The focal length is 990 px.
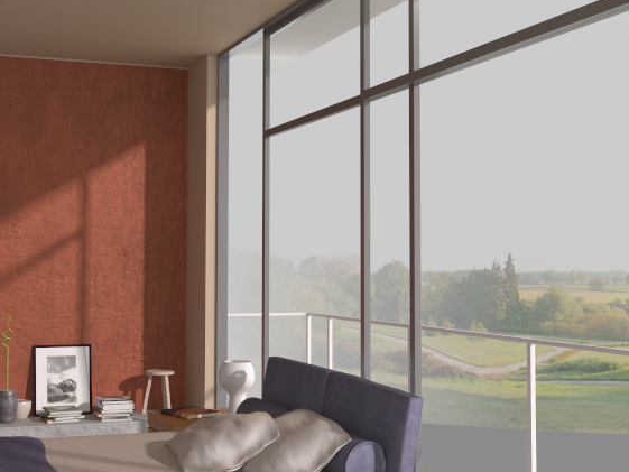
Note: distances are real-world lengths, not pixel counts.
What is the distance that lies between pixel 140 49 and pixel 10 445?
3.90m

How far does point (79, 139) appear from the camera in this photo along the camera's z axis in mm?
8078

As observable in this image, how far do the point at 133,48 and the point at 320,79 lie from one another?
1796cm

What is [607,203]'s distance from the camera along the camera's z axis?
2328 cm

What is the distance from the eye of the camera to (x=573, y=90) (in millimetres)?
23569

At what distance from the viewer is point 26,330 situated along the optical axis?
25.8 feet

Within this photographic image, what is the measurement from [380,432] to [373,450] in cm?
12

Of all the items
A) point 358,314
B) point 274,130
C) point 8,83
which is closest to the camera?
point 274,130

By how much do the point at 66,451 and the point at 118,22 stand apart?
329 cm

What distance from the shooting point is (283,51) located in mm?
7822

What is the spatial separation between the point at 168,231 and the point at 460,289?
16611 mm

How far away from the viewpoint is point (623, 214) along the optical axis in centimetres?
2317

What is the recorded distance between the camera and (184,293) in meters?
8.38

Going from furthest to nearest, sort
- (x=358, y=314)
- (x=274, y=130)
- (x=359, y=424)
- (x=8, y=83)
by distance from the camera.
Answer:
1. (x=358, y=314)
2. (x=8, y=83)
3. (x=274, y=130)
4. (x=359, y=424)

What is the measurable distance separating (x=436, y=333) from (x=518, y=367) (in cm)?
206

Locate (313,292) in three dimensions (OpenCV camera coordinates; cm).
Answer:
(-3, 142, 2529)

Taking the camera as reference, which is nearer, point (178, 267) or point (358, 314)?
point (178, 267)

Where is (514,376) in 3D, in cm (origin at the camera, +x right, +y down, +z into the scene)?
(470, 330, 2379)

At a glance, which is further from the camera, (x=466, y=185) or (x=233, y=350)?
(x=233, y=350)

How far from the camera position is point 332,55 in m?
25.3

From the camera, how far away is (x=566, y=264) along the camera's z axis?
23503mm

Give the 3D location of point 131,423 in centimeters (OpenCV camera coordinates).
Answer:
(-140, 143, 760)
